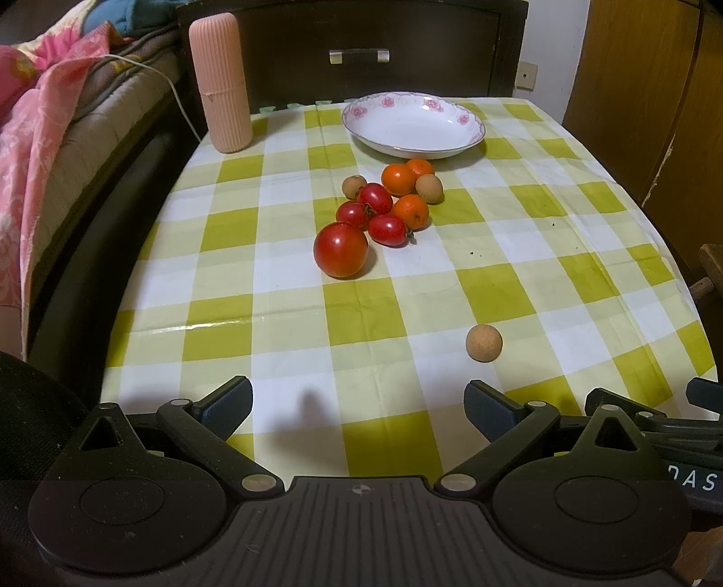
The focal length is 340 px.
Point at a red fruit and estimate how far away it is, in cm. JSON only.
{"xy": [373, 194], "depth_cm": 29.5}
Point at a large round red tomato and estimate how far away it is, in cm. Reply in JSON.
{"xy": [340, 245], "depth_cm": 24.3}
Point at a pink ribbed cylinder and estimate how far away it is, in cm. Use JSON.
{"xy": [214, 37], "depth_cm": 25.2}
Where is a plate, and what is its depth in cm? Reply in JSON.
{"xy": [407, 125], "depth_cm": 41.1}
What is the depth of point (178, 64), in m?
0.375
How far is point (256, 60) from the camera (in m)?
0.397
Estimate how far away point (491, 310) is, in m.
0.250
